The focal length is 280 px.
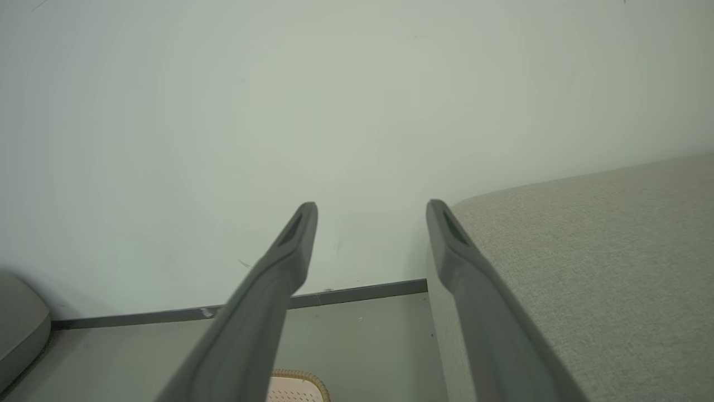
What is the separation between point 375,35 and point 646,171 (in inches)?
17.93

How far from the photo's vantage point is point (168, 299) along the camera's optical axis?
81.8 centimetres

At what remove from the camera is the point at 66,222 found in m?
0.696

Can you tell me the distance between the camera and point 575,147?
52.4 cm

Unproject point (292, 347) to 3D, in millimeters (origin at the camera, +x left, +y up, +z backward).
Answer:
(168, -373, -689)

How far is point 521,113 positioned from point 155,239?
0.891m

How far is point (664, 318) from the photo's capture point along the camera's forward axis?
205mm

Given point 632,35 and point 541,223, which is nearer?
point 541,223

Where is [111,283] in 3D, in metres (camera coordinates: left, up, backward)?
(0.744, -0.254, -0.798)

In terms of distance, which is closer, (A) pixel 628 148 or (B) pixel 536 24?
(B) pixel 536 24

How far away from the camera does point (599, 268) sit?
0.861 feet

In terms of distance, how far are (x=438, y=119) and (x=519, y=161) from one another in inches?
7.36

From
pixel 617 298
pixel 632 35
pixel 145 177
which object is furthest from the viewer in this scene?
pixel 145 177

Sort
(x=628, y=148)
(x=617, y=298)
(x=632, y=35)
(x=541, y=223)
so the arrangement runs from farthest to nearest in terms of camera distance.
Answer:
(x=628, y=148) → (x=632, y=35) → (x=541, y=223) → (x=617, y=298)

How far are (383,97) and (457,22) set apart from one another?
0.540 ft

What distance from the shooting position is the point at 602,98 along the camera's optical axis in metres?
0.476

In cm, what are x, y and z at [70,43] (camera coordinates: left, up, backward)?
(54.6, 29.4, -48.5)

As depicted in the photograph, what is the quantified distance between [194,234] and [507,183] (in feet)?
2.439

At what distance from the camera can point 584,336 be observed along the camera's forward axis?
0.219m

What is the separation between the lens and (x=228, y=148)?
574 mm

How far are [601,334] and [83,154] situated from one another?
0.929 metres

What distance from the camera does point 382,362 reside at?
60.5 centimetres

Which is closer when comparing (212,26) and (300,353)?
(212,26)
